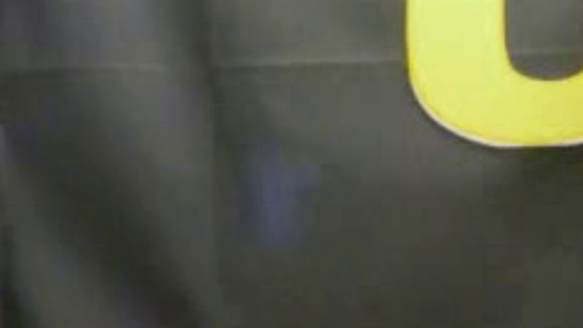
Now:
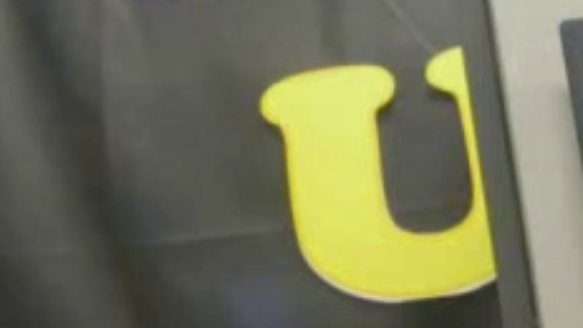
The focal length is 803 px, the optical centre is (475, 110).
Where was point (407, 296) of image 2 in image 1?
[518, 142]
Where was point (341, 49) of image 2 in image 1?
out of view
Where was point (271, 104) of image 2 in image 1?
out of view
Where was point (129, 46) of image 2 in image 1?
out of view
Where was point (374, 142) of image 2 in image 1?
out of view
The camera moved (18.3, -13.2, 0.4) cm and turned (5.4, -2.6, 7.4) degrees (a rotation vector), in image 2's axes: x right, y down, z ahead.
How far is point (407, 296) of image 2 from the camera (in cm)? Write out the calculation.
Same point in image 1: (518, 142)
Lens distortion: too large to triangulate
Depth by eye ≈ 93.9 cm
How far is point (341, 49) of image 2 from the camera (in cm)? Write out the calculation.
Same point in image 1: out of view, so can't triangulate
Depth by eye ≈ 102.3 cm
